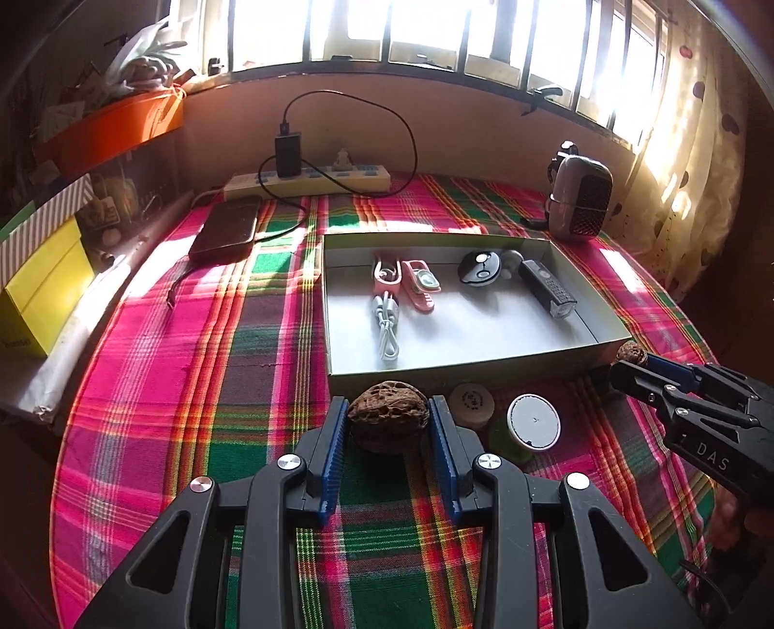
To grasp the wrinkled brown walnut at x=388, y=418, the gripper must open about three centimetres.
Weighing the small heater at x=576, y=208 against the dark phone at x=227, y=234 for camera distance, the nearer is the dark phone.
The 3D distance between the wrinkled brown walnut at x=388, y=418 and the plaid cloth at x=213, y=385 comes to thirteen centimetres.
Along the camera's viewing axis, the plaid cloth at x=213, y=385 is seventeen centimetres out.
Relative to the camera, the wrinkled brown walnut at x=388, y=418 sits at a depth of ten centimetres.
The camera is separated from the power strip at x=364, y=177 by forty centimetres.
